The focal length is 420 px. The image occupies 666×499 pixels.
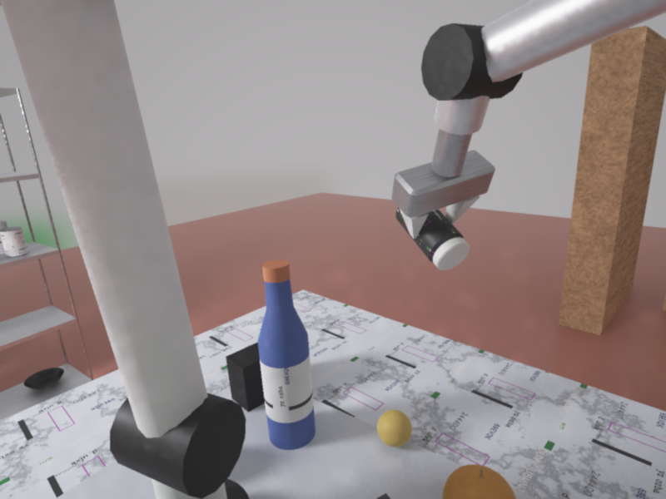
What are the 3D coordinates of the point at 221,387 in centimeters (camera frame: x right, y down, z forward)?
(-17.2, 21.3, 64.8)

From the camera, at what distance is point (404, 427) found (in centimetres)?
49.1

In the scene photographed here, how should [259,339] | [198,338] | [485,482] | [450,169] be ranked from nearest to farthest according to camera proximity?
[485,482]
[259,339]
[450,169]
[198,338]

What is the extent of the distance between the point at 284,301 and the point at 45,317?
1851mm

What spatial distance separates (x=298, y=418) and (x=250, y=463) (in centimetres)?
7.6

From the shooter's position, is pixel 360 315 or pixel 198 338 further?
pixel 360 315

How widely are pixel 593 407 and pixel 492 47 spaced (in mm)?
477

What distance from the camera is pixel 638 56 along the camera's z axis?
1712mm

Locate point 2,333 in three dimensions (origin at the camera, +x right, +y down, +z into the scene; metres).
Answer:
(-1.356, 0.344, 1.719)

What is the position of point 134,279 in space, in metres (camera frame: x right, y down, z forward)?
(-0.134, 0.020, 0.281)

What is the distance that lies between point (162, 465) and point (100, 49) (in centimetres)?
29.3

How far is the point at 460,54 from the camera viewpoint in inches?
16.35

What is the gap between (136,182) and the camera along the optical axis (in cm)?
26.9

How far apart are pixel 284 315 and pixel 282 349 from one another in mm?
38

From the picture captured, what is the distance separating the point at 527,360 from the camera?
6.259 feet

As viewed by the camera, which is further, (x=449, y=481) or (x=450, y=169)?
(x=450, y=169)

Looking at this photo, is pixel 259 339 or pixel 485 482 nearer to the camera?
pixel 485 482

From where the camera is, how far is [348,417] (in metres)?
0.563

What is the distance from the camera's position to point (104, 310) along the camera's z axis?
293 mm

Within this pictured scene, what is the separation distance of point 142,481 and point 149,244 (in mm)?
345

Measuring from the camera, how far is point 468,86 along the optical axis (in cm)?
42.3

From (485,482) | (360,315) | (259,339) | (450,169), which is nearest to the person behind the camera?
(485,482)

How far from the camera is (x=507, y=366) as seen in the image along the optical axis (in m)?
0.660
